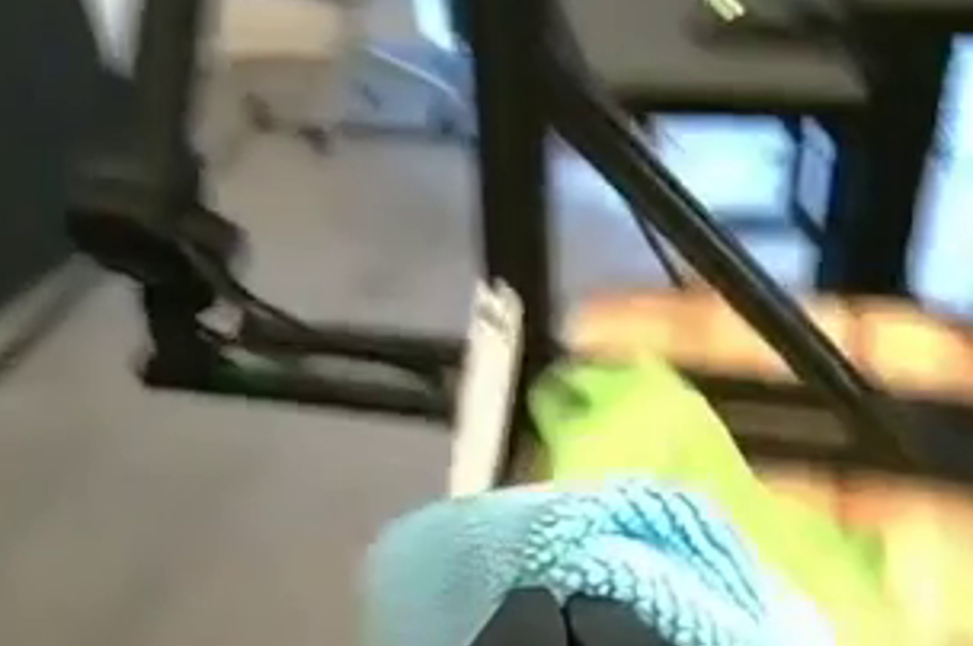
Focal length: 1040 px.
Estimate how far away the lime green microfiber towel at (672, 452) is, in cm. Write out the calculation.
Real size: about 21.1 cm
Edges: (537, 386), (882, 555)
Size in the image = sqrt((882 - 537)^2 + (555 - 386)^2) = 384 px
Depth = focal length * real size / size in the image = 1040 * 21.1 / 384 = 57.1 cm
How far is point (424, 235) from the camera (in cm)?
248.5
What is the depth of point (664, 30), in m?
1.000
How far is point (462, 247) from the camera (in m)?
2.426
